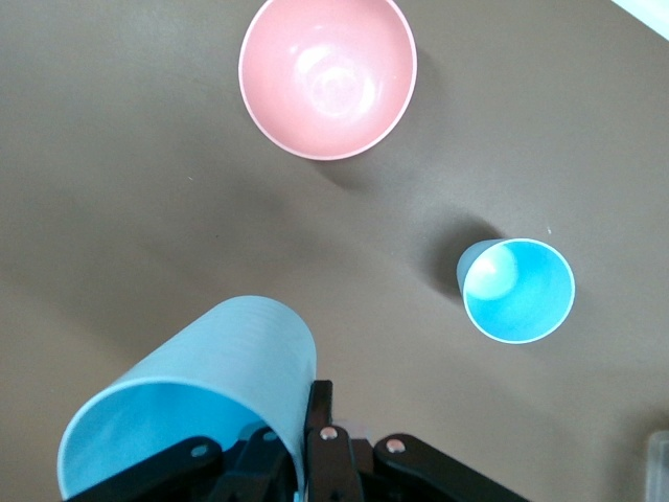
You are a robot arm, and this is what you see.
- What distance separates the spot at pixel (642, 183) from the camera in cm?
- 34.1 centimeters
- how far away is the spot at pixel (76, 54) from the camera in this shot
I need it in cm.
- 37.5 centimeters
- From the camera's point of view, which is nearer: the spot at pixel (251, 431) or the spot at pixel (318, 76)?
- the spot at pixel (251, 431)
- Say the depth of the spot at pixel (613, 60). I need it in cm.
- 33.1 centimeters
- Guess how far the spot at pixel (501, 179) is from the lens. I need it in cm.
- 35.3 centimeters
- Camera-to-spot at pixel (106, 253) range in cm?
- 39.9 centimeters
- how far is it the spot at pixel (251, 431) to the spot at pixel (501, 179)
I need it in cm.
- 29.0 centimeters
